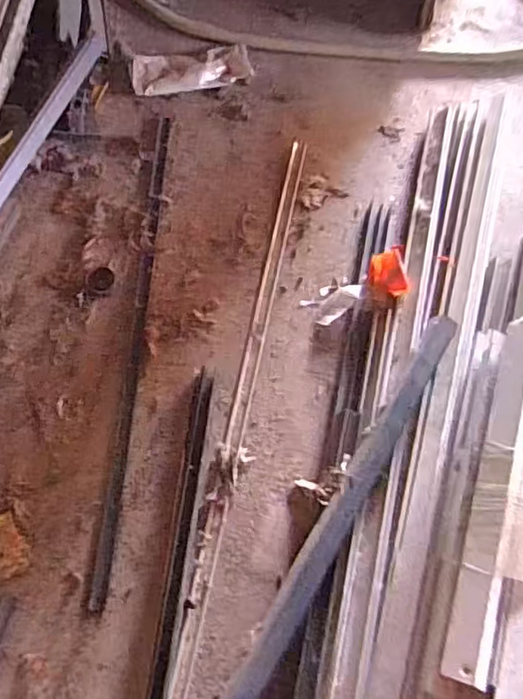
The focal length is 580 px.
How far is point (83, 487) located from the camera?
2.102 ft

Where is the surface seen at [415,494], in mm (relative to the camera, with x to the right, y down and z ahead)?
(161, 165, 707)

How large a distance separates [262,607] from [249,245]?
1.526 ft

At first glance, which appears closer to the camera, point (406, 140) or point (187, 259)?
point (187, 259)

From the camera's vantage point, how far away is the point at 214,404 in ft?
2.358

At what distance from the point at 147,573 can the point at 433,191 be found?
2.165 feet

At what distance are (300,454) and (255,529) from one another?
10.9cm

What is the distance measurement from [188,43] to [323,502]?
2.422ft

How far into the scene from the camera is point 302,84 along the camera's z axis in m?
0.972

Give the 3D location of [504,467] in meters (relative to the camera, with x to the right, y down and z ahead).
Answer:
(0.222, 0.115, 0.625)

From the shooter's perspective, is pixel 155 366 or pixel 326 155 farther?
pixel 326 155

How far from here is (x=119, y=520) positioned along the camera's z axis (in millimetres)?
640

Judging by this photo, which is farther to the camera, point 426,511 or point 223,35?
point 223,35

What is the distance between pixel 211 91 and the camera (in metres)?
0.923

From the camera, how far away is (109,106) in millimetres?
865

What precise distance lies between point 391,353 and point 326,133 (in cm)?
38.8

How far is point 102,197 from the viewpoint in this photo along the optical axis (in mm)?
797

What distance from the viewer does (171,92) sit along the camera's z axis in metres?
0.901

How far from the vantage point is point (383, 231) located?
2.898ft

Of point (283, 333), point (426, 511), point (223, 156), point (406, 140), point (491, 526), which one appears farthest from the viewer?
point (406, 140)

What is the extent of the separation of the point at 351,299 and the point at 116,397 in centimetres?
33.8

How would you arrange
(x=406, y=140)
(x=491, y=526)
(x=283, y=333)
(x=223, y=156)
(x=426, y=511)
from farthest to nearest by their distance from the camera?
(x=406, y=140) → (x=223, y=156) → (x=283, y=333) → (x=426, y=511) → (x=491, y=526)

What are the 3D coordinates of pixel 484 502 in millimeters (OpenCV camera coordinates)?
(202, 149, 616)
